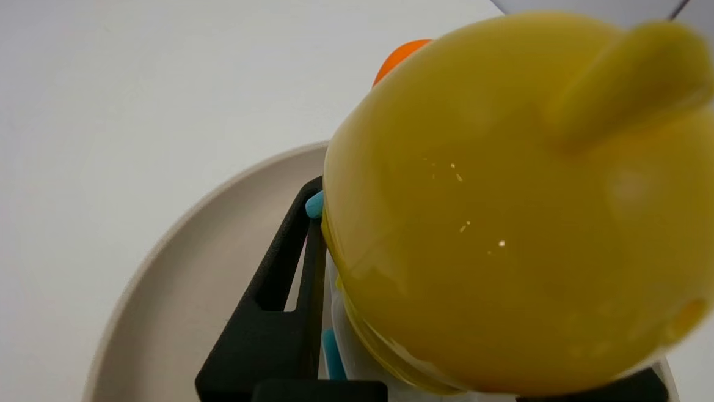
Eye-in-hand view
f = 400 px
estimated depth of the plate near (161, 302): 7.3 inches.
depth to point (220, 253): 8.0 inches.
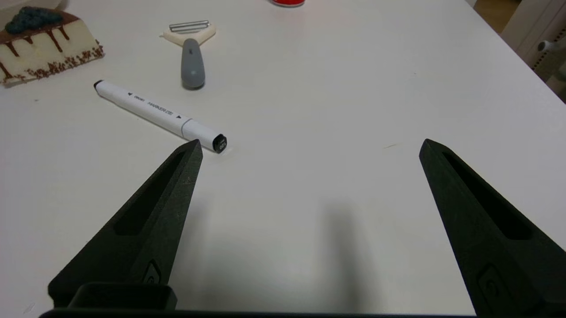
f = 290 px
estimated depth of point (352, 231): 7.5 inches.
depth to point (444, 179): 4.2 inches.
